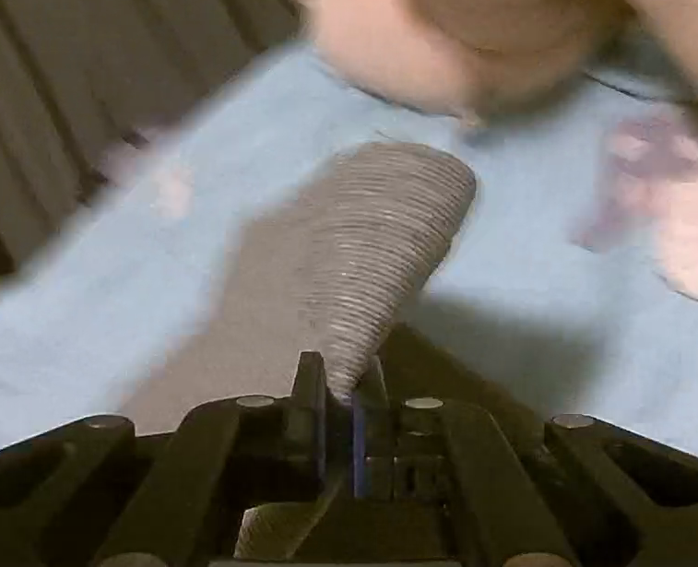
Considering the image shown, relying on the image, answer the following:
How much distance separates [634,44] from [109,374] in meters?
0.382

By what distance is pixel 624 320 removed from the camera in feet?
0.876

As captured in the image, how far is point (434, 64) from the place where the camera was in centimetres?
39.9

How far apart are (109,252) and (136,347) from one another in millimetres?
137

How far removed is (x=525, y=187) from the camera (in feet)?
1.158

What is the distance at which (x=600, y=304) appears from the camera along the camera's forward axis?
0.281 metres

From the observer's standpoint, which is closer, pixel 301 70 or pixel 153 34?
pixel 301 70

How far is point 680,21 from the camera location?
0.228 metres

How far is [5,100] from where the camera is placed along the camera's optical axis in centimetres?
112.6

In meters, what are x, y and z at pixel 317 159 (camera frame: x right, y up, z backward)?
(-0.022, 0.087, -0.473)

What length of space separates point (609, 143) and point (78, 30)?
1129 millimetres

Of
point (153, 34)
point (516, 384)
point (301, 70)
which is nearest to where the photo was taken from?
point (516, 384)

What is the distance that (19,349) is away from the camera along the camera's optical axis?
1.564 ft

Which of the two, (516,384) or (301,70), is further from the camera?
(301,70)

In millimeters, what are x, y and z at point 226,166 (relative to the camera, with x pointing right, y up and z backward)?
(-97, 92, -526)

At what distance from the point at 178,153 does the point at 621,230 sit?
41.2 cm

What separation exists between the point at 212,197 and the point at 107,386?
0.570ft

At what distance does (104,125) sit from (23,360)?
91.3cm

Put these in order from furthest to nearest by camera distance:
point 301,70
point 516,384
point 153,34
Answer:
point 153,34 > point 301,70 > point 516,384

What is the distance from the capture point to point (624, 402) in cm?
24.5

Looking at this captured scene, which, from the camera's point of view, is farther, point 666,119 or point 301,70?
point 301,70

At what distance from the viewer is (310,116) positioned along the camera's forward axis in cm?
52.1

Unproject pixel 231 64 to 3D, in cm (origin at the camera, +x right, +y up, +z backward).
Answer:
(-24.7, 45.8, -136.5)
